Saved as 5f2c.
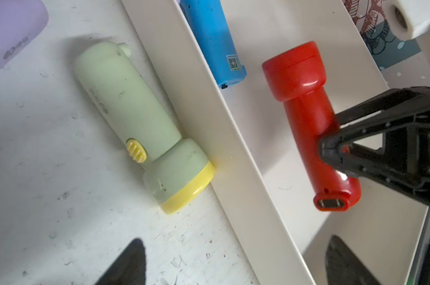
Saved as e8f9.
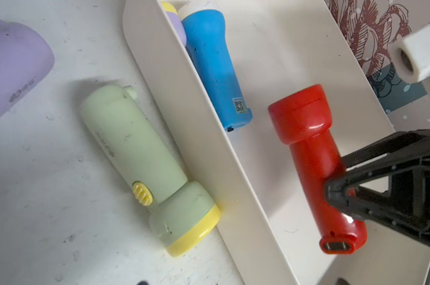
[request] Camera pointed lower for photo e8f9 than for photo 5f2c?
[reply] no
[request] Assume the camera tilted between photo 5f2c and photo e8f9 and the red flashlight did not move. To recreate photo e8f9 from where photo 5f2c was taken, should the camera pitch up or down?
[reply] up
